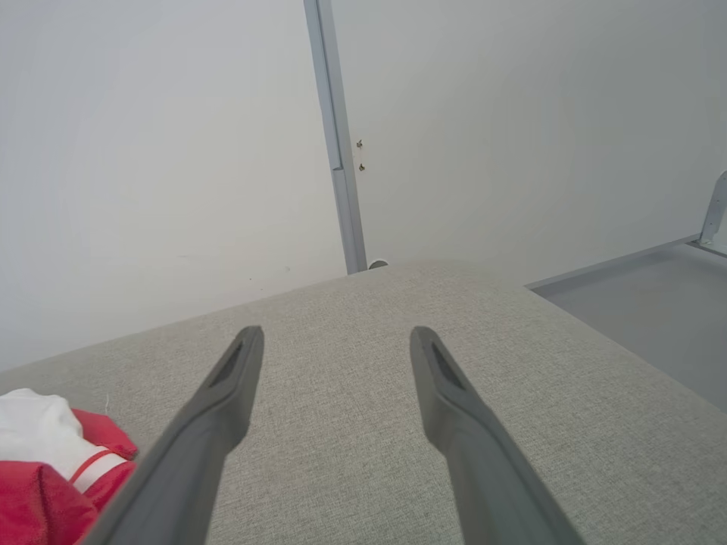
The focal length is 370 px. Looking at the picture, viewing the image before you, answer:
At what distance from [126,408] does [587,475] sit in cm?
31.1

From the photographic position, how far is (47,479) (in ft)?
0.52

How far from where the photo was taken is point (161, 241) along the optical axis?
0.52 meters

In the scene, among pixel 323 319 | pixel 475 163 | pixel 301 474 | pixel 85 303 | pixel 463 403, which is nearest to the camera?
pixel 463 403

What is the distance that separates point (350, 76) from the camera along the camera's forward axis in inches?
22.18

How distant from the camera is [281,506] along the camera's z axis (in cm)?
20.0

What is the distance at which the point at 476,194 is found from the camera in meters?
0.74

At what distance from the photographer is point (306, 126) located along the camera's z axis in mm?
539

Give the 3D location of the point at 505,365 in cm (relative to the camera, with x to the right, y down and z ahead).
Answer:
(10.4, 6.9, 28.4)

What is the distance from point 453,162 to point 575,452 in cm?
56.3

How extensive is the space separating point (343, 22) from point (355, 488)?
1.897 ft

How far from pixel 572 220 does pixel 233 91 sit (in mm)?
746

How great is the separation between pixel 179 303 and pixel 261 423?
39.0cm

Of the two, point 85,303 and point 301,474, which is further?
point 85,303

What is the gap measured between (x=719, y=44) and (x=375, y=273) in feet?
3.17

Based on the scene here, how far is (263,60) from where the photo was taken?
0.48 metres

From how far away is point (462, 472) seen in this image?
0.07m

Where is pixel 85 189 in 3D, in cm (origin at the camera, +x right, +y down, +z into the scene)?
(-36.6, -11.0, 45.7)

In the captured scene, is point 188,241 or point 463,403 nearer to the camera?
point 463,403

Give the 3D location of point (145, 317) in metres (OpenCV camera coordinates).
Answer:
(-0.340, 0.071, 0.553)

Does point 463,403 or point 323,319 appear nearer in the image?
point 463,403

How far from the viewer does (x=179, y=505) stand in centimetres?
5.9

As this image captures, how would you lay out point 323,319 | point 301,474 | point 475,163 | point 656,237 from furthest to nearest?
point 656,237 → point 475,163 → point 323,319 → point 301,474
